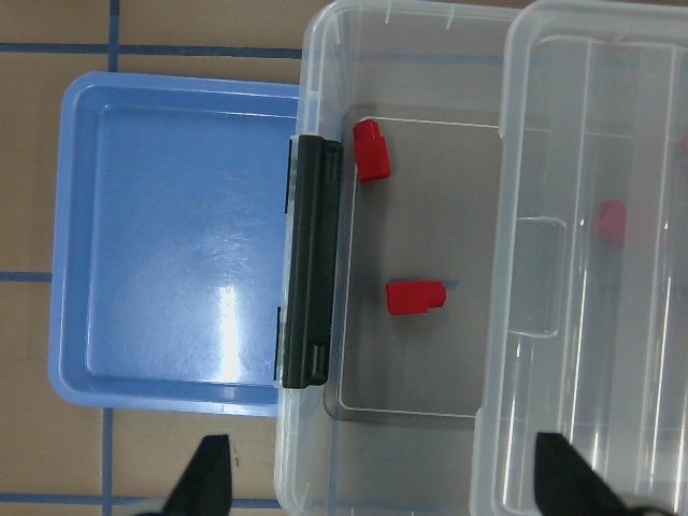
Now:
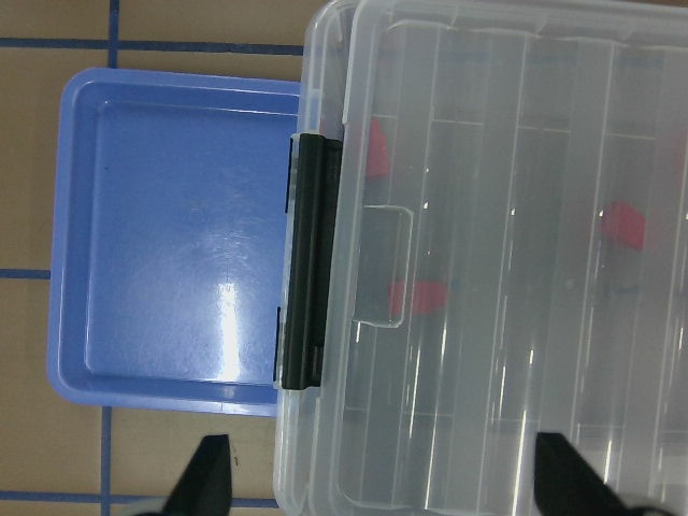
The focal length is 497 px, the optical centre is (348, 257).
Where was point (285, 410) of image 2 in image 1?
[286, 409]
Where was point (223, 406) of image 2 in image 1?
[223, 407]
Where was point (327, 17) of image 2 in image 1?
[325, 20]
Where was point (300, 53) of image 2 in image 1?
[298, 56]
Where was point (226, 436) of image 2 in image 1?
on the gripper
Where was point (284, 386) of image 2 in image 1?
[284, 385]
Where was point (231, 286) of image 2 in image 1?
[231, 287]
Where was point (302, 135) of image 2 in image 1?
[301, 137]
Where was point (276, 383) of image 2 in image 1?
[277, 382]
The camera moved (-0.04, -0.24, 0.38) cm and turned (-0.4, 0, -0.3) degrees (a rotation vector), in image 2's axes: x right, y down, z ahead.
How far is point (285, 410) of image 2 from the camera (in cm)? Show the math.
Same point in image 1: (286, 409)
Lens distortion: small
With the camera's turn undone = (286, 409) rotated by (0.4, 0, 0.3) degrees = (285, 405)
Parallax in y = 405 - 410 = -5 px, too small to triangulate
Depth ~ 35.6 cm
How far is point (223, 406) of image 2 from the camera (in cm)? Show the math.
Same point in image 1: (223, 407)
Lens distortion: small
With the camera's turn undone = (223, 407) rotated by (0.4, 0, 0.3) degrees = (222, 403)
Parallax in y = 403 - 406 = -3 px, too small to triangulate
Depth ~ 50.2 cm
